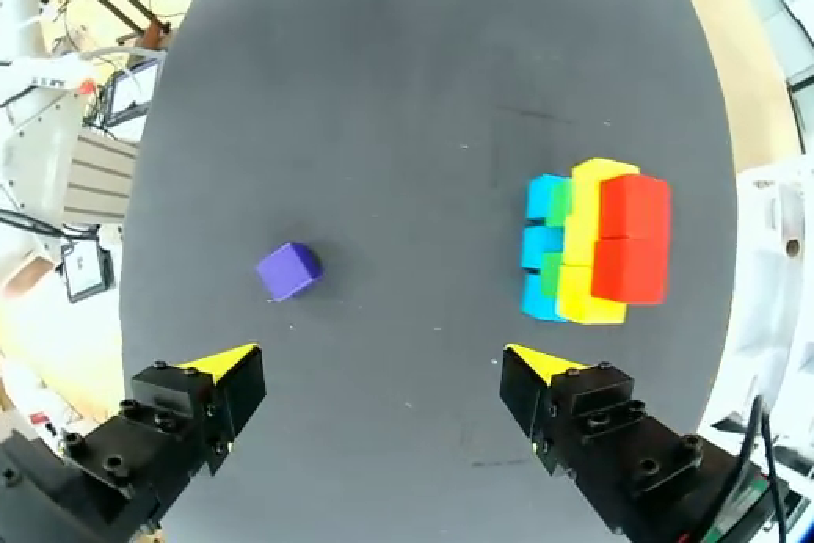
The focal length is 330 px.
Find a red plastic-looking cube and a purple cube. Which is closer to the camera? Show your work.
Red plastic-looking cube: pixel (632, 198), depth ≈ 12.6 cm
Purple cube: pixel (287, 269), depth ≈ 20.8 cm
Comparison: 12.6 < 20.8
Answer: red plastic-looking cube
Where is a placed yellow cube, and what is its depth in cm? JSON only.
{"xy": [577, 306], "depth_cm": 15.9}
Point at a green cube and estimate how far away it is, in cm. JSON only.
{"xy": [552, 259], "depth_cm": 19.5}
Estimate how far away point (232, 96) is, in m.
0.249
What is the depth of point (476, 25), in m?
0.245
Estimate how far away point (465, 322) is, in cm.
23.3
